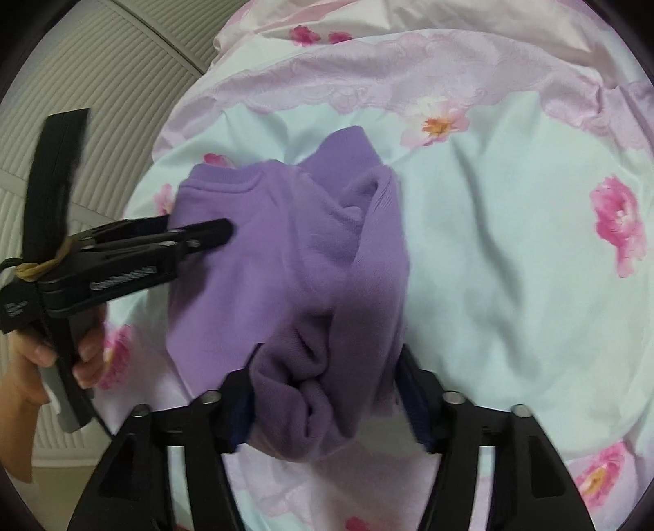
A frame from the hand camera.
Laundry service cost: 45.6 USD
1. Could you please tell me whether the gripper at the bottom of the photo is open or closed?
It is open.
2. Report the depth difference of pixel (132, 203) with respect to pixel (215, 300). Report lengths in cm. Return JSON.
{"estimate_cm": 11.3}
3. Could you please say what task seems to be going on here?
Folding or handling a garment.
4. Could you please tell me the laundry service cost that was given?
The laundry service cost is 45.6 USD.
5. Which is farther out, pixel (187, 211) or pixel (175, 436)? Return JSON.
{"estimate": "pixel (187, 211)"}
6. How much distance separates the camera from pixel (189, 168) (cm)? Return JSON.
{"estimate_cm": 22.8}
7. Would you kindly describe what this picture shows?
A folded purple garment lies on pale, flower-patterned fabric, with black gripper jaws at the bottom and a hand holding another black gripper device on the left.
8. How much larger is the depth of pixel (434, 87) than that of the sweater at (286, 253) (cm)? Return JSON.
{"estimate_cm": 2.4}
